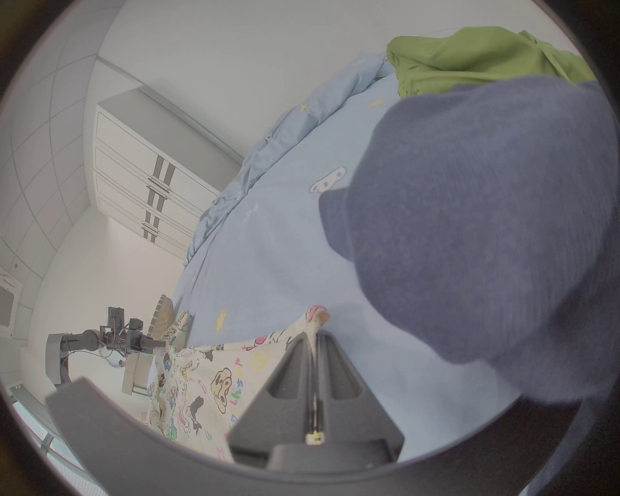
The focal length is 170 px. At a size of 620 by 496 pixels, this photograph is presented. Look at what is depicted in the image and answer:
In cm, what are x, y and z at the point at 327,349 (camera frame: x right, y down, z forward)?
(0.9, 4.9, 7.4)

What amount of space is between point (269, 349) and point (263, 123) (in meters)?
1.665

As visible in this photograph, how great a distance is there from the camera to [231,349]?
0.485ft

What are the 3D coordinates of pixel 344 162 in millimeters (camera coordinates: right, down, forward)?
(43, -103, 186)

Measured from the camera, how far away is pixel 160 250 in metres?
1.866

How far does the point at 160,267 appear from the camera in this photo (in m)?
1.884

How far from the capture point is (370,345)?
74mm

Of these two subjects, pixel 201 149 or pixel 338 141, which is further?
pixel 201 149

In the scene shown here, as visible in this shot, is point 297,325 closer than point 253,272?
Yes

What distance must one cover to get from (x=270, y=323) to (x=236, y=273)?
139mm

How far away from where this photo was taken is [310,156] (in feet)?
0.935

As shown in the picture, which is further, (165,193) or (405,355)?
(165,193)

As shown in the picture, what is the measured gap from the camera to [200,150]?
1.192 meters

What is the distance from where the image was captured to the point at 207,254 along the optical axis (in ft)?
1.771

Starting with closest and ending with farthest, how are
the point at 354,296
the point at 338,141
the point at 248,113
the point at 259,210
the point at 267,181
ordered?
the point at 354,296 → the point at 338,141 → the point at 259,210 → the point at 267,181 → the point at 248,113

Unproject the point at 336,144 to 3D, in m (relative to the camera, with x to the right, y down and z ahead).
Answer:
(0.042, -0.162, 0.234)

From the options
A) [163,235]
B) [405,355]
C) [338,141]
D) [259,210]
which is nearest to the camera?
[405,355]

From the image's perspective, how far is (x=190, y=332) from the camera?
290mm

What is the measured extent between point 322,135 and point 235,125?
1.438 meters

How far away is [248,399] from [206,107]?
6.118ft

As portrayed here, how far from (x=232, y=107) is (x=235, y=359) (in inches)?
68.07

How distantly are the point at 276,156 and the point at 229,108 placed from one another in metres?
1.256

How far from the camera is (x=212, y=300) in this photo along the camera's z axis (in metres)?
0.273
